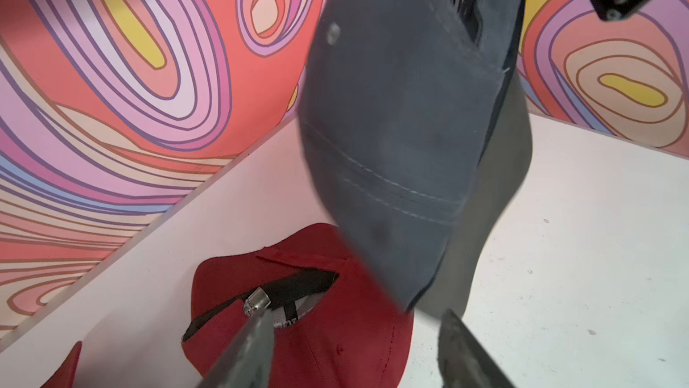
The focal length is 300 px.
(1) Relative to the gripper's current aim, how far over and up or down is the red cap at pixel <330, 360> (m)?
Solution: left by 0.02, then down by 0.18
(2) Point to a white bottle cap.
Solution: not in the image
